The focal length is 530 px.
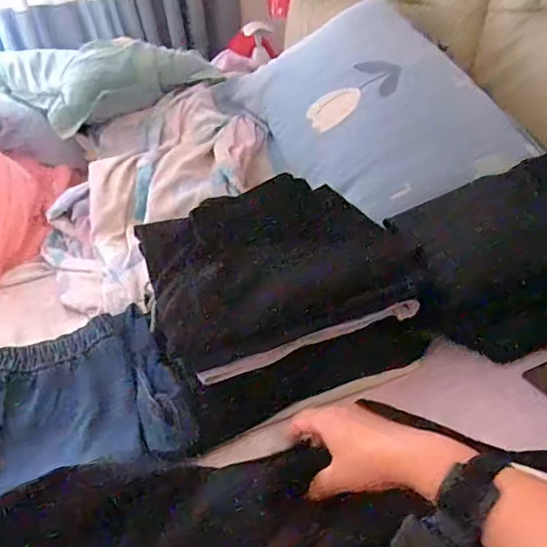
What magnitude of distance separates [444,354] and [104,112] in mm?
878

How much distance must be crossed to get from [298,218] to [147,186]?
1.291ft

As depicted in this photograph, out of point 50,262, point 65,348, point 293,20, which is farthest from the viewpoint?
point 293,20

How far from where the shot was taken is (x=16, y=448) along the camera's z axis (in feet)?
1.949

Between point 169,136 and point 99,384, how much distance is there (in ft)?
2.197

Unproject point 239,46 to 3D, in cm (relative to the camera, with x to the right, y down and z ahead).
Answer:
(-16.2, -106.5, 250.2)

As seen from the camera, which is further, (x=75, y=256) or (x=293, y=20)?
(x=293, y=20)

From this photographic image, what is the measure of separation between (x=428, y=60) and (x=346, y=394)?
2.252 feet

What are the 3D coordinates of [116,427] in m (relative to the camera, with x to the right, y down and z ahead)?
(-0.176, 0.172, 0.598)

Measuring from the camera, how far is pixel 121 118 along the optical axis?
3.788 feet

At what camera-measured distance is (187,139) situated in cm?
117.5

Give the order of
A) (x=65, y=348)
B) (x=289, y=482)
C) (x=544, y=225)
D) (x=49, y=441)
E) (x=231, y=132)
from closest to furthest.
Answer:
(x=289, y=482)
(x=49, y=441)
(x=544, y=225)
(x=65, y=348)
(x=231, y=132)

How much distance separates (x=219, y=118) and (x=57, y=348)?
0.698 m

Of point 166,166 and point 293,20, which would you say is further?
point 293,20

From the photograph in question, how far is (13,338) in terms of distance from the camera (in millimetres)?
807

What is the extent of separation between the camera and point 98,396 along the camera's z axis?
0.649 metres

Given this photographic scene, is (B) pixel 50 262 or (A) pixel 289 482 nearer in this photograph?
(A) pixel 289 482

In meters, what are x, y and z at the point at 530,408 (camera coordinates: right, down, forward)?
(0.299, 0.156, 0.618)

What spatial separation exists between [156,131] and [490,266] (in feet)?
2.549

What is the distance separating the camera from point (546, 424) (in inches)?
23.40

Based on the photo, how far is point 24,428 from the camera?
62.1 centimetres

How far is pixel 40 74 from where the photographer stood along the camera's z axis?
1.263 meters

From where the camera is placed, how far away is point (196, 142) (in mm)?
1173
